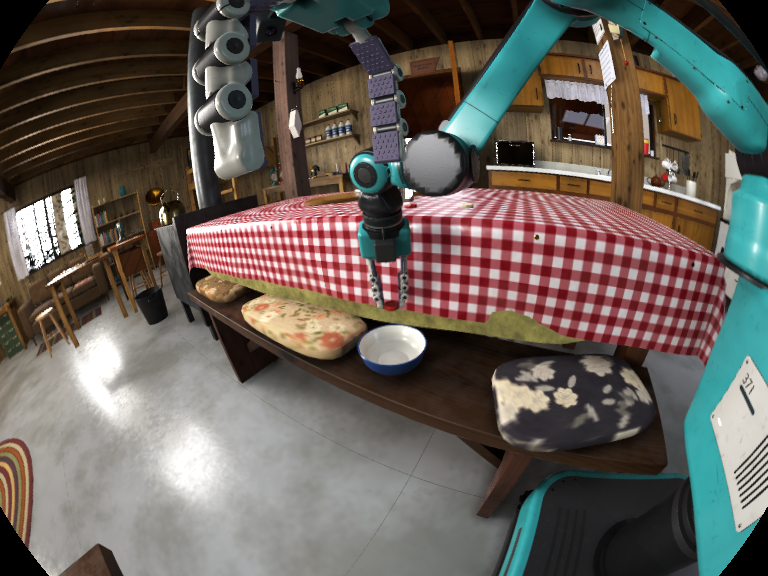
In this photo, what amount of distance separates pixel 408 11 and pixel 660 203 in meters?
2.923

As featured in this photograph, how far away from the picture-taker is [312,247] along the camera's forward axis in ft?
2.211

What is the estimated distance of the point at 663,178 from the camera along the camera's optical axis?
1420mm

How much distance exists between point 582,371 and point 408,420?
688 mm

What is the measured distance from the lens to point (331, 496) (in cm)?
64.7

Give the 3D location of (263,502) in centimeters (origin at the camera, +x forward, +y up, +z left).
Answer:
(60.4, -69.7, 39.2)

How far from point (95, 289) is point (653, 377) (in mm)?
5754

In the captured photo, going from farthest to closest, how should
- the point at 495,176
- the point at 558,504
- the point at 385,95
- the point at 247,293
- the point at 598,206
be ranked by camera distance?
the point at 495,176 > the point at 247,293 > the point at 598,206 > the point at 558,504 > the point at 385,95

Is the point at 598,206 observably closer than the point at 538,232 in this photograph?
No

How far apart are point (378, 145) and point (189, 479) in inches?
46.73

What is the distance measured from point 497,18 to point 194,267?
349.7 cm

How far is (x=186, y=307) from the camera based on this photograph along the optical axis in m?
1.706

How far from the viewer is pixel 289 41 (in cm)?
134.6

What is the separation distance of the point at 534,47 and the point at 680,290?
19.19 inches

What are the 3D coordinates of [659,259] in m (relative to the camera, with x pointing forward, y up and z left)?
(0.291, 0.051, -0.493)

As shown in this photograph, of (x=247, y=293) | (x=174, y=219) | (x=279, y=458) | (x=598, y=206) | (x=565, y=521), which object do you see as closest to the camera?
(x=565, y=521)

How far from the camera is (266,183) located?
4.225m

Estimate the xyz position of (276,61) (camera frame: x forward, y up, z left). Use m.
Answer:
(1.422, 1.765, 0.838)

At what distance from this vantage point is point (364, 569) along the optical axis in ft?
1.381

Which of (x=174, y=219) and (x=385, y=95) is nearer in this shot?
(x=385, y=95)

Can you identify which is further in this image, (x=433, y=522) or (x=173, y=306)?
(x=173, y=306)

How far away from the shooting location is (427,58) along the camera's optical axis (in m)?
2.233

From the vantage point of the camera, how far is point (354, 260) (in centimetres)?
62.5
